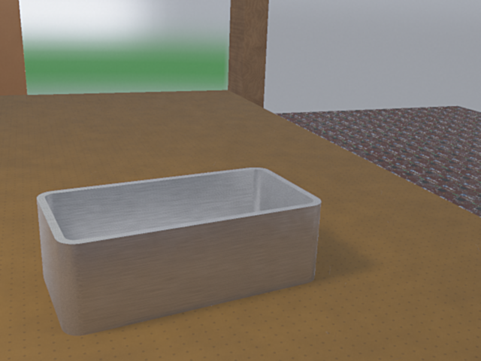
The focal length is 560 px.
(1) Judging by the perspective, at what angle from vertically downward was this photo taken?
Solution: 71 degrees
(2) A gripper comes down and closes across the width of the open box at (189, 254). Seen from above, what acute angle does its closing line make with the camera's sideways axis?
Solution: 62 degrees
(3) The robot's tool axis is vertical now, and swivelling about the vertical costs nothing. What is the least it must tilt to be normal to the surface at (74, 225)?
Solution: 90 degrees
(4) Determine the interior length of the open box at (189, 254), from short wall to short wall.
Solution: 11.9 in
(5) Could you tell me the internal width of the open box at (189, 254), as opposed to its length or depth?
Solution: 5.8 in
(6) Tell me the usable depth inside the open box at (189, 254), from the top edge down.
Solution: 3.8 in
